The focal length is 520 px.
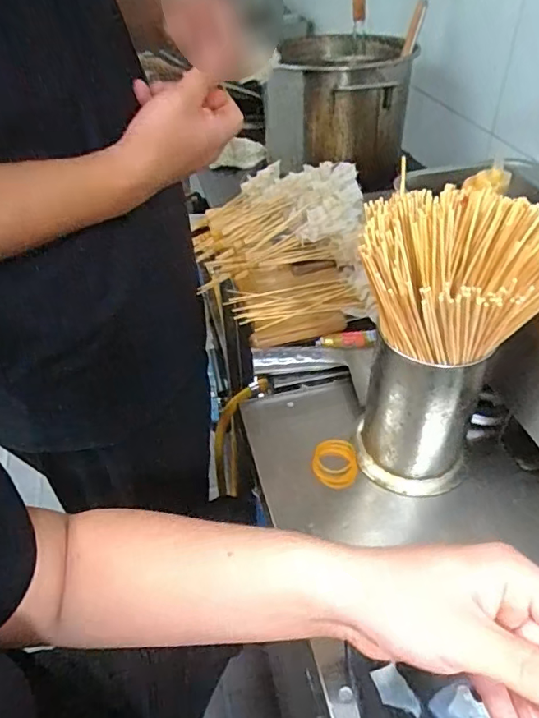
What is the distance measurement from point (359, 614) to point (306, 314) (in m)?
0.427

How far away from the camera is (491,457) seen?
1.737 ft

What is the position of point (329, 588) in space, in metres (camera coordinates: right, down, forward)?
(0.031, 0.121, 0.276)

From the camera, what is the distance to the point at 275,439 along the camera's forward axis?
1.819 feet

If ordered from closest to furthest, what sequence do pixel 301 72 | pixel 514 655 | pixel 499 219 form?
1. pixel 514 655
2. pixel 499 219
3. pixel 301 72

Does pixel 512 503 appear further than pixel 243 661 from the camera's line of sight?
No

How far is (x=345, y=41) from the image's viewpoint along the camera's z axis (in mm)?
1085

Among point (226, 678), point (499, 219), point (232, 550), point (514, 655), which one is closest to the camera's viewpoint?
point (514, 655)

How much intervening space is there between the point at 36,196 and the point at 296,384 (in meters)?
0.338

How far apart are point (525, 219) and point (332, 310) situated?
0.289m

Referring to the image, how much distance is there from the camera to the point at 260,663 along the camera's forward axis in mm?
1032

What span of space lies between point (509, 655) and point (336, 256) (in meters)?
0.565

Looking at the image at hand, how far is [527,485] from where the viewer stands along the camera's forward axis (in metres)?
0.506

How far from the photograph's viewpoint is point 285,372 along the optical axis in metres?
0.609

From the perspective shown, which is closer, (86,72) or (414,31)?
(86,72)

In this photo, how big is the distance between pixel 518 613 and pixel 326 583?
3.71 inches

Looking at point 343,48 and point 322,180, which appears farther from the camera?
point 343,48

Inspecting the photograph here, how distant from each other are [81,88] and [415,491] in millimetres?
488

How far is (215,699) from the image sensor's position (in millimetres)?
1014

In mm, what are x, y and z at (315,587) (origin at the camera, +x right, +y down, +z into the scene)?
(25, 123, 281)

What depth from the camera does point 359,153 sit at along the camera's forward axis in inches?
39.67

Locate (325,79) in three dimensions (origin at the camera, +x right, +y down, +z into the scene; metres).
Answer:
(0.096, -0.476, 0.892)

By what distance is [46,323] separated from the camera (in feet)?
1.602
